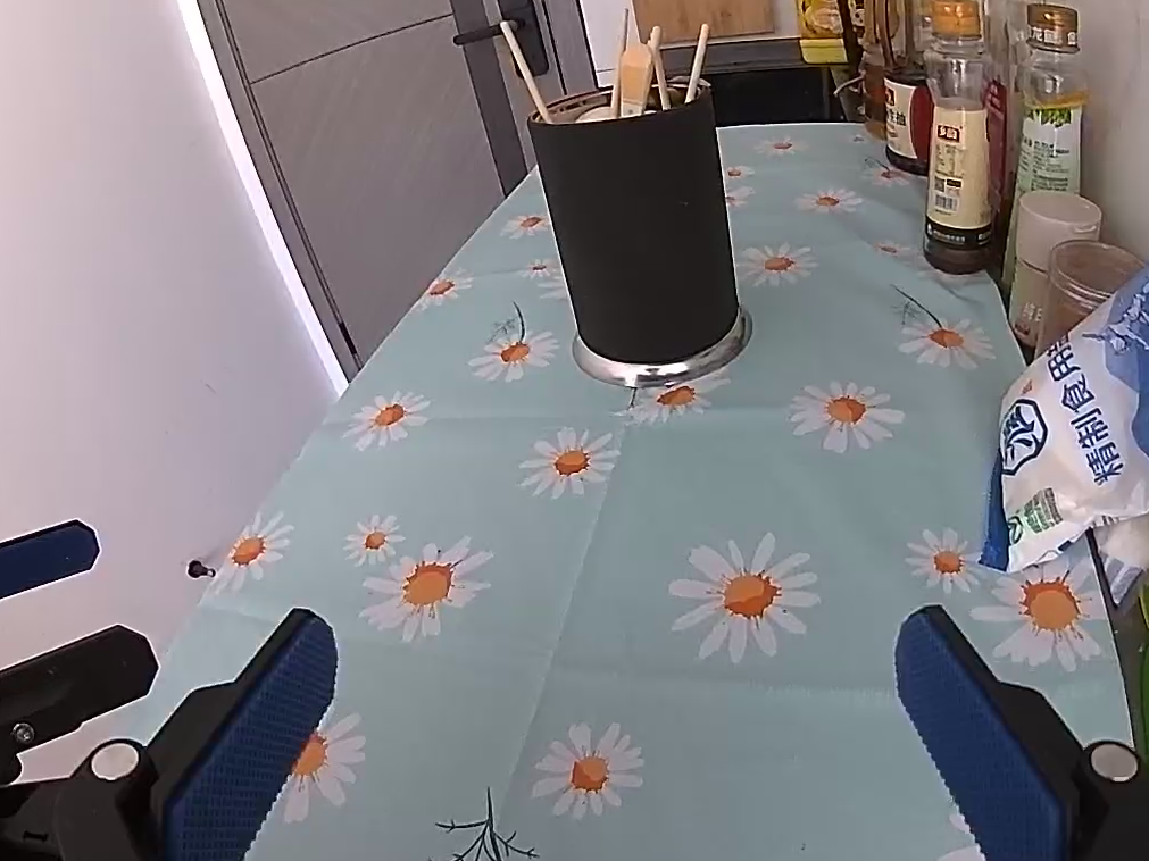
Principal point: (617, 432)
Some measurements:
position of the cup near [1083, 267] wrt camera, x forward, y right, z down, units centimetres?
(29.2, 24.2, -8.1)
